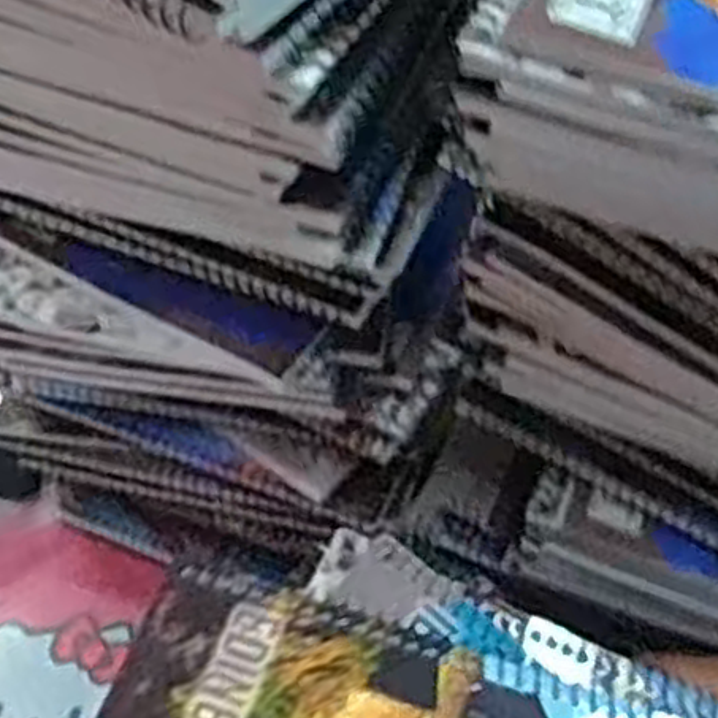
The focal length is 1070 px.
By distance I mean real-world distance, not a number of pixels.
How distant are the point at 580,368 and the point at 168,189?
153 millimetres

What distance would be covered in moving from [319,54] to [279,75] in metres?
0.01

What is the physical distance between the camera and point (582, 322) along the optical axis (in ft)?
1.21

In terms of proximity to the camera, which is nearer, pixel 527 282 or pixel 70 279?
pixel 527 282

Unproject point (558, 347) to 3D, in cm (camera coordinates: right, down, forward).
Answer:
(7.2, -0.4, 38.0)

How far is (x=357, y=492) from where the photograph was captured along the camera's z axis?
51.8 centimetres

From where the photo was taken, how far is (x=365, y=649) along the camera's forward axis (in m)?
0.37

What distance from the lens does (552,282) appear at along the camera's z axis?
36.8 centimetres

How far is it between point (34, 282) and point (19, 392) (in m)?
0.12

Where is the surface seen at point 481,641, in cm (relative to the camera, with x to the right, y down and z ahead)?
(4.3, 9.7, 37.9)

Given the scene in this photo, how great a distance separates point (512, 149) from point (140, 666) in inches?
8.60

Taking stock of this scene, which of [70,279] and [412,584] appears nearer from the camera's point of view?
[412,584]

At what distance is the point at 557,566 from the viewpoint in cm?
46.1

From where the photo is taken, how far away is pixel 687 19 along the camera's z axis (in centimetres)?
25.9

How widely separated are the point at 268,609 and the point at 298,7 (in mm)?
206

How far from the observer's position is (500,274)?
0.38 metres

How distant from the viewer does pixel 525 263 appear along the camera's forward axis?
37.1cm

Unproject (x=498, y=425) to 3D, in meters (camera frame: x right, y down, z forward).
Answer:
(0.060, 0.028, 0.452)

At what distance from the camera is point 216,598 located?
1.273ft

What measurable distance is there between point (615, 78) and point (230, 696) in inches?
9.35
